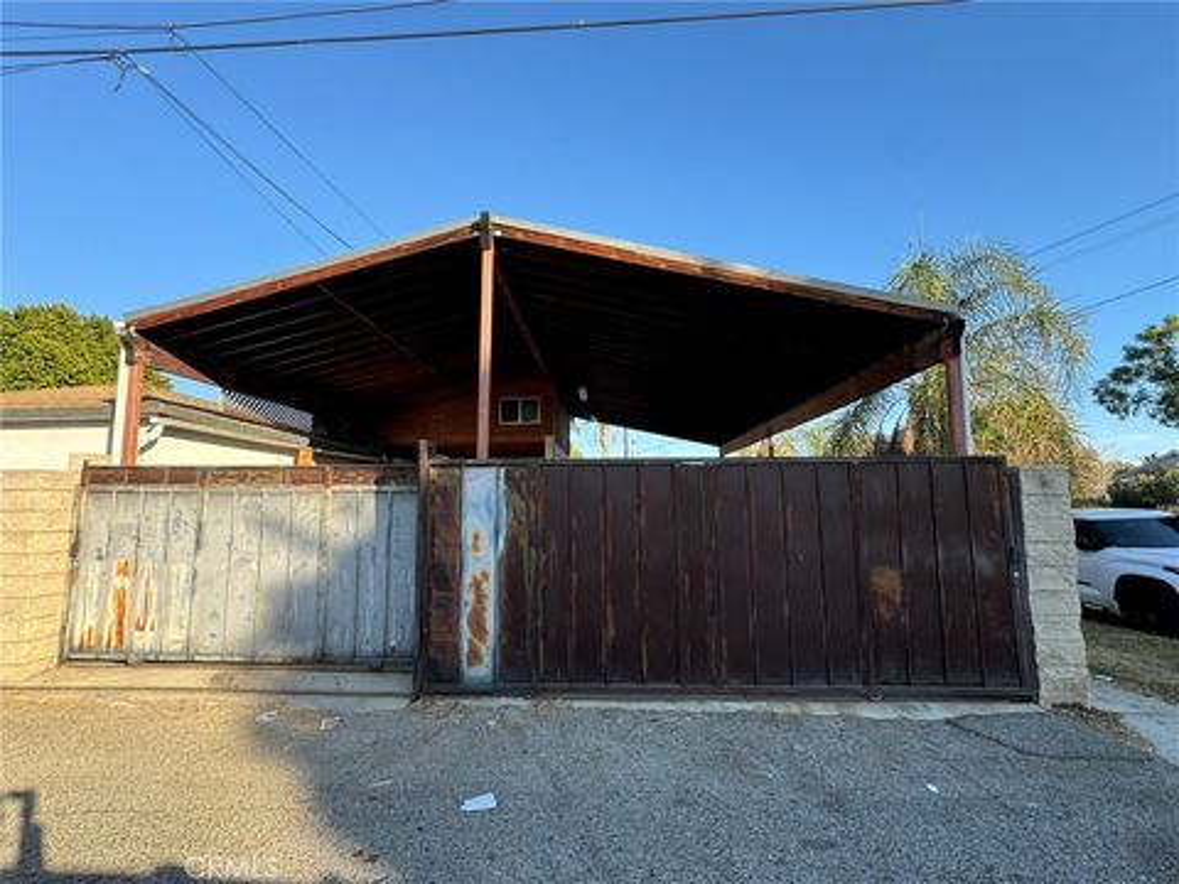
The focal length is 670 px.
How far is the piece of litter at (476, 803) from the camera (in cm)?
345.9
